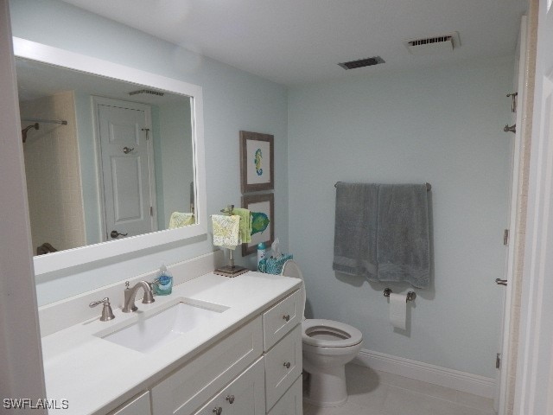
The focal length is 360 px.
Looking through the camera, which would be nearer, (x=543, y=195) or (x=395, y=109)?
(x=543, y=195)

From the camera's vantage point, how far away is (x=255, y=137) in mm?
2457

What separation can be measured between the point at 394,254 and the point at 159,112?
1754 mm

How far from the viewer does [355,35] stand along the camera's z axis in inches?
70.1

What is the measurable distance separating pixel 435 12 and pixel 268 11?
2.33 ft

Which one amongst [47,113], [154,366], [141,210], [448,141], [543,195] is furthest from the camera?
[448,141]

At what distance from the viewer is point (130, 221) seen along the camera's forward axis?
1.69 meters

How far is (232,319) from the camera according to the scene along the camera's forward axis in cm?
144

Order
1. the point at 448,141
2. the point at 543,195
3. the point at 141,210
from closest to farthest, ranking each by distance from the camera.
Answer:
the point at 543,195
the point at 141,210
the point at 448,141

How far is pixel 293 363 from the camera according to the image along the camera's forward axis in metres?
1.93

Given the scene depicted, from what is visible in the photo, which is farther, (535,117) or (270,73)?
(270,73)

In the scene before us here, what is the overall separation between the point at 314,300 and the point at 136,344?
5.62 ft

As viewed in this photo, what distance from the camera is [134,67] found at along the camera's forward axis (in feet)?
5.45

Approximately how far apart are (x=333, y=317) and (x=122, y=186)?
6.38ft

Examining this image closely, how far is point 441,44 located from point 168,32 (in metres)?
1.39

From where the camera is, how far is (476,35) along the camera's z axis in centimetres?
181

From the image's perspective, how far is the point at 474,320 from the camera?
7.86ft

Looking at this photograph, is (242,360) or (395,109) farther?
(395,109)

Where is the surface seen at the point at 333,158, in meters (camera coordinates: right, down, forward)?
(0.43, -0.37, 2.75)

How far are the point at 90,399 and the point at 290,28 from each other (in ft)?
5.31

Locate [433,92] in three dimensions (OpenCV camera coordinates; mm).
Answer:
(1027, -755, 2369)

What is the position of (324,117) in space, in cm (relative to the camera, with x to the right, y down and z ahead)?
(36, -69, 275)

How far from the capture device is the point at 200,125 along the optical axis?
2.02 metres
